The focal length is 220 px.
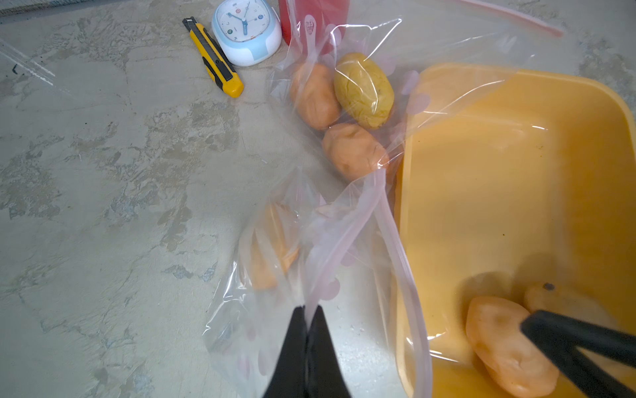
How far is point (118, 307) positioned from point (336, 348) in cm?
28.2

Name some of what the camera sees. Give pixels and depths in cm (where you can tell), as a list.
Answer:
- yellow plastic tray [499,172]: 31.2 cm
- clear plastic zipper bag [275,275]

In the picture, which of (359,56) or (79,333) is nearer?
(359,56)

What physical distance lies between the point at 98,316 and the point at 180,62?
1.191ft

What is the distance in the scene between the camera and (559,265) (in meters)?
0.285

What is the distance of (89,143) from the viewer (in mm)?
335

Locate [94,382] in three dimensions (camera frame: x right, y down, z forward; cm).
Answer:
(-25.8, 21.6, 26.9)

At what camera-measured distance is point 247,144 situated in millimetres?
330

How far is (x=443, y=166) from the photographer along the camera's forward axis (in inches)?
12.40

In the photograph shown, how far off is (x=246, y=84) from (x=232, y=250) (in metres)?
0.239

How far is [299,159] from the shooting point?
0.323 metres

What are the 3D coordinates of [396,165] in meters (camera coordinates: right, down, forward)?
(0.105, -0.030, 0.262)

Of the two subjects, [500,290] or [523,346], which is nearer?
[523,346]

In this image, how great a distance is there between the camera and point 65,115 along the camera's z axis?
13.62 inches

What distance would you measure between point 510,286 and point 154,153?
51.5 cm

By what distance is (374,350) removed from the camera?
271 millimetres

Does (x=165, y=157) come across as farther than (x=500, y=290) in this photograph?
Yes

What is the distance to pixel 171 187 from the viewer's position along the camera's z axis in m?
0.319
